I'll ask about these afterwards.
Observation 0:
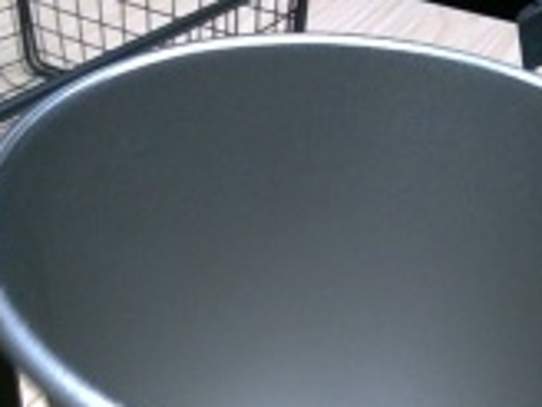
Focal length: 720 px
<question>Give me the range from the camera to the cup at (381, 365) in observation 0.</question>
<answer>13.1 cm</answer>
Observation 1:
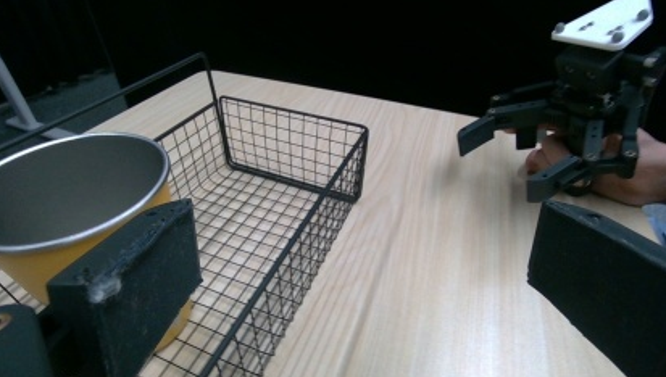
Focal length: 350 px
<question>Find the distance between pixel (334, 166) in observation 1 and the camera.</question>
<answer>37.1 cm</answer>
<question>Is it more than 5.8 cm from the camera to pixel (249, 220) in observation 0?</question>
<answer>yep</answer>
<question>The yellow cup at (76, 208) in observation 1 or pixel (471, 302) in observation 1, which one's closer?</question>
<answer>the yellow cup at (76, 208) in observation 1</answer>
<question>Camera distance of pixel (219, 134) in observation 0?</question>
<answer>11.5 cm</answer>
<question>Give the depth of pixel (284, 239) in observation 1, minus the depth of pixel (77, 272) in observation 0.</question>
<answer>19.5 cm</answer>
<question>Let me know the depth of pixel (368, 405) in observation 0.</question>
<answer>13.4 cm</answer>
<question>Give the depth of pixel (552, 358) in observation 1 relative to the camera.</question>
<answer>21.9 cm</answer>
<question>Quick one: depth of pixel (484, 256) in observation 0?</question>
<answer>11.7 cm</answer>
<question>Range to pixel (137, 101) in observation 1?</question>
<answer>141.9 cm</answer>
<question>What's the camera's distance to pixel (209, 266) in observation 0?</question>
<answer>12.2 cm</answer>
